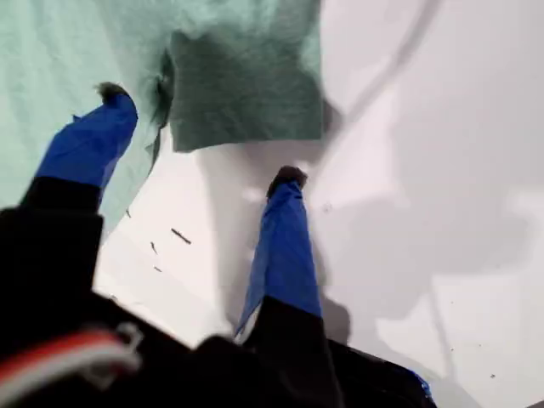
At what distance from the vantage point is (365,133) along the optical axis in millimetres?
202

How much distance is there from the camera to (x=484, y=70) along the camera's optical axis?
0.586 feet

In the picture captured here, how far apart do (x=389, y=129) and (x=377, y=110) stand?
1.1 centimetres

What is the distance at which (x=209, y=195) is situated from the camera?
24.1cm

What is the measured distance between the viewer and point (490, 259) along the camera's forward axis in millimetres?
217

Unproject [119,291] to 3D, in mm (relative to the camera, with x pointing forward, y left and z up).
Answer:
(303, 109, -63)

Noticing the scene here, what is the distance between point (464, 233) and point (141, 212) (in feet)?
0.61

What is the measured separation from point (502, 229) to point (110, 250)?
238mm

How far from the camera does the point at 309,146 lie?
0.21 m

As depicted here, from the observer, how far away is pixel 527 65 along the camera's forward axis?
6.89 inches

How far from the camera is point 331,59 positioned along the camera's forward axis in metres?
0.19

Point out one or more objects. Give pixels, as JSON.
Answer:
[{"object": "tshirt", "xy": [243, 77]}]

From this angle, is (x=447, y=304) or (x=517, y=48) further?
(x=447, y=304)

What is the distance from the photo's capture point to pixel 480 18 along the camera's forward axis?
17.1 centimetres

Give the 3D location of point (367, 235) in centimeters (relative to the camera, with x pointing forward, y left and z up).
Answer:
(22.6, -5.3, -1.7)
